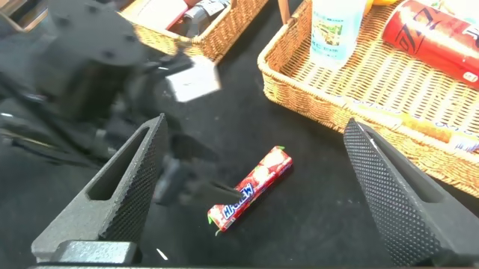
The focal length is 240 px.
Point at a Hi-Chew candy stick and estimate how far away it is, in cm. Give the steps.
Location: (223, 213)
Endpoints: (215, 222), (284, 153)
Span in the image = sqrt((284 - 215)**2 + (222 - 153)**2) = 98 px
Actual span ~ 12.4 cm
Depth = focal length * actual span / span in the image = 240 * 12.4 / 98 = 30.4 cm
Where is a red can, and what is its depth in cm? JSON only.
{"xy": [438, 38], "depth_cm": 30.7}
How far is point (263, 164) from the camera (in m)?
0.320
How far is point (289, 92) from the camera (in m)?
0.330
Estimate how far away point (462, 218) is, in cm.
7.3
